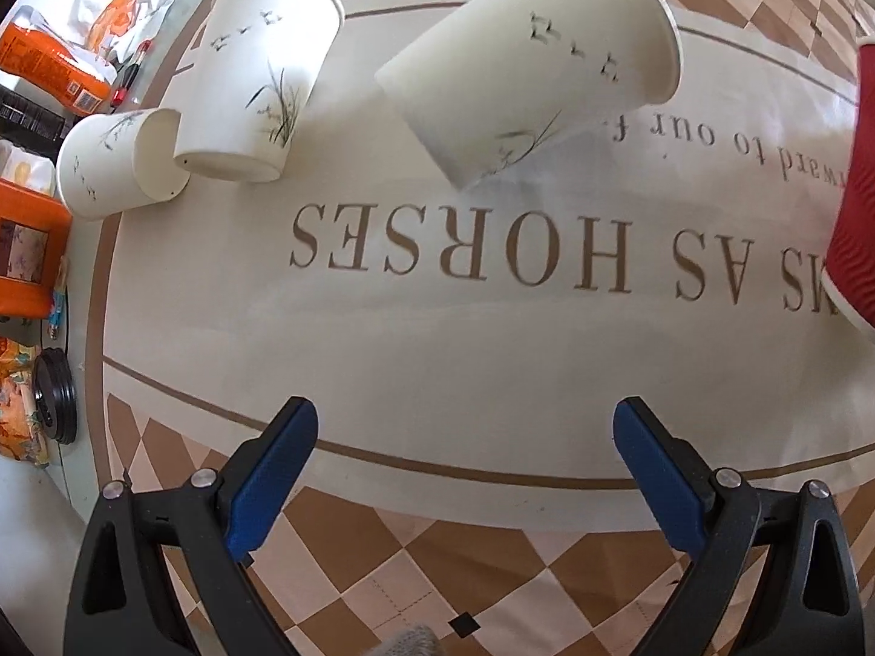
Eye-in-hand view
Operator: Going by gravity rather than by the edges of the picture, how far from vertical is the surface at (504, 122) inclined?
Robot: approximately 32°
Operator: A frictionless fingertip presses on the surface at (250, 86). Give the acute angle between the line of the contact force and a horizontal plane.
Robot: approximately 40°
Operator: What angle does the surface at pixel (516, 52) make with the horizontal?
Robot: approximately 30°
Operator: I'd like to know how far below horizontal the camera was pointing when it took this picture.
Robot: approximately 78°
